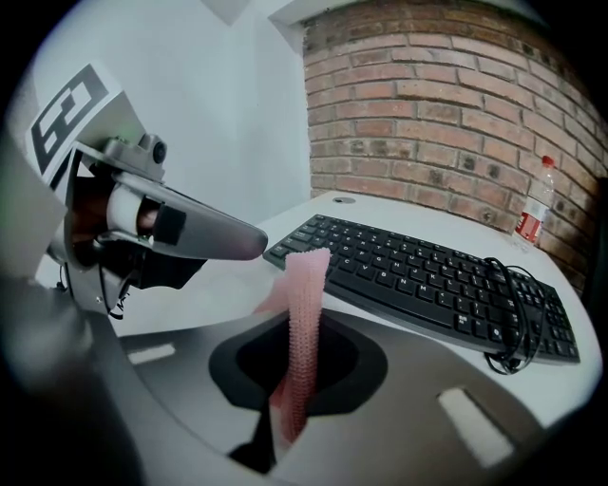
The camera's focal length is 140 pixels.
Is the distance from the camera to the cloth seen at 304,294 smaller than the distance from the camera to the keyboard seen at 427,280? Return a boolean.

true

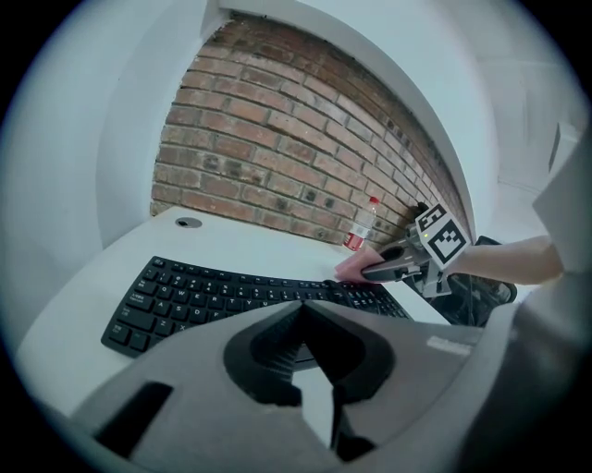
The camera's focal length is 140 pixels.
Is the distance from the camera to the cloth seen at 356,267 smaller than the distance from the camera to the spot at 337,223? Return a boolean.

true

